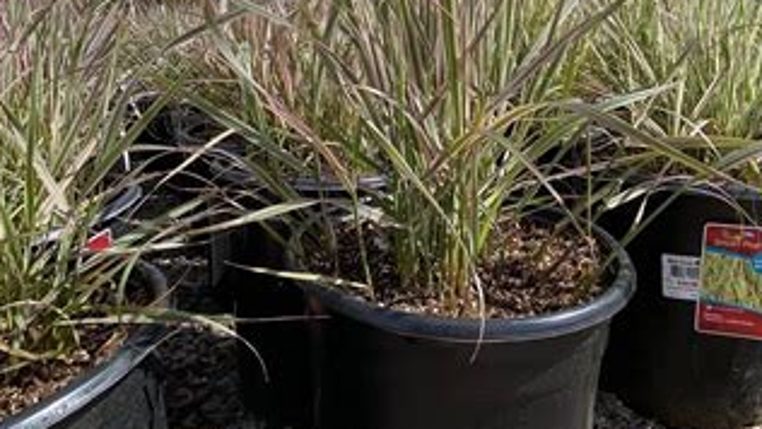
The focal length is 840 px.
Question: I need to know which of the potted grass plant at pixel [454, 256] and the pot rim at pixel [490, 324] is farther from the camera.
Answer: The potted grass plant

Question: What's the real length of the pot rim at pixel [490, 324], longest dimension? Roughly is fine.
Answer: 0.23 m

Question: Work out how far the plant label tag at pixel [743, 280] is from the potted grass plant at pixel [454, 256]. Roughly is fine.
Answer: 0.41 m

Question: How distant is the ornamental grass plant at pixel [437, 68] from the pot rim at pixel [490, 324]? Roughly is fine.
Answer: 0.22 m

